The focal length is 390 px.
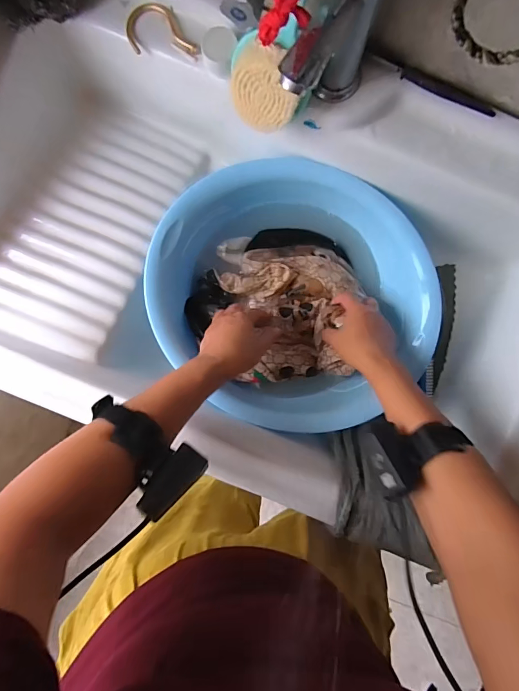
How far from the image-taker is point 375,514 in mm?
466

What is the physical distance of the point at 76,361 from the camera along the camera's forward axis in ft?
1.65

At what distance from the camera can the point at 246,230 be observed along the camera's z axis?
1.926ft

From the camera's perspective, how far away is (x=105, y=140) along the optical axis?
56.1cm

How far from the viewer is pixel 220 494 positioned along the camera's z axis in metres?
0.66

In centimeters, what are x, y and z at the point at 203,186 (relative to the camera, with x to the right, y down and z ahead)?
(-7.4, -21.1, 52.0)

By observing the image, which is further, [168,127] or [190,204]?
[168,127]

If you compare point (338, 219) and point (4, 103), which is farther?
point (338, 219)

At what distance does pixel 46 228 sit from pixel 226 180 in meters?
0.26

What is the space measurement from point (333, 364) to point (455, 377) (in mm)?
206

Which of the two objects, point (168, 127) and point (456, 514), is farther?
point (168, 127)

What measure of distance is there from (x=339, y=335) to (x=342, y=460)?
0.17m

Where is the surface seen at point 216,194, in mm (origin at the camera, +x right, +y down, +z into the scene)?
(-59, -206, 535)

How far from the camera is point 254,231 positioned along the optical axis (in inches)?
23.26

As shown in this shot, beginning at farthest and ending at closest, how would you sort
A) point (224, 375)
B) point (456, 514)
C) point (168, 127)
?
1. point (168, 127)
2. point (224, 375)
3. point (456, 514)

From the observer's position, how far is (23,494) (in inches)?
11.19

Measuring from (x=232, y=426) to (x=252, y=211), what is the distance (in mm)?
310

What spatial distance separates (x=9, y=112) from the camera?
1.551ft

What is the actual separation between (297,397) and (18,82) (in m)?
0.53

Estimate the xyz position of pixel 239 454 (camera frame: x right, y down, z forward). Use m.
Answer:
(-0.024, 0.130, 0.466)

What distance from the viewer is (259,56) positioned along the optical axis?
14.58 inches

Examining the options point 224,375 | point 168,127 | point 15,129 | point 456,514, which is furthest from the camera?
point 168,127

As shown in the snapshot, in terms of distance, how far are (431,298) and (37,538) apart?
19.92 inches
